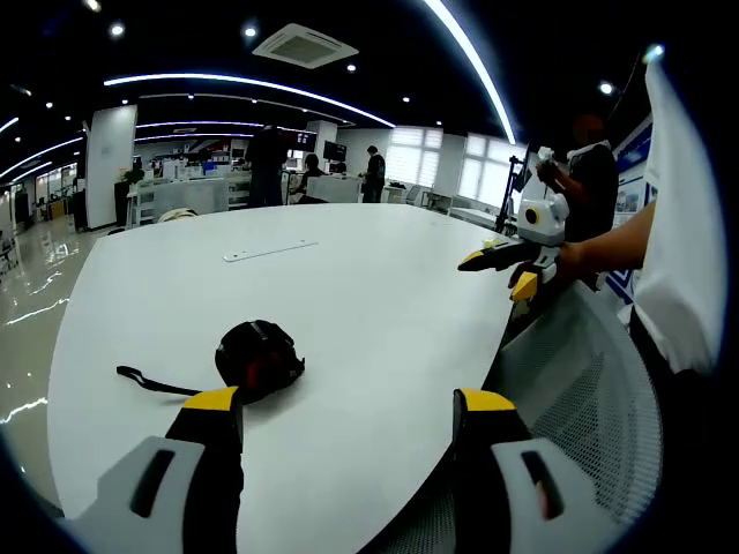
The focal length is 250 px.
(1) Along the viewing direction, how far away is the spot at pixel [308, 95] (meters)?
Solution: 4.111 meters
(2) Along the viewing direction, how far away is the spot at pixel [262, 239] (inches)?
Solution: 27.7 inches
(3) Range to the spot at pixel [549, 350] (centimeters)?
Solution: 25.8 centimeters
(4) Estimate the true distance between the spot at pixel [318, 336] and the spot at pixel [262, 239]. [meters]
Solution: 0.472 meters
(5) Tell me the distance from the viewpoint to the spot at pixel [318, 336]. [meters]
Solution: 0.355 meters
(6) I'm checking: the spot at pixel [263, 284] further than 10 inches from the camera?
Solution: Yes
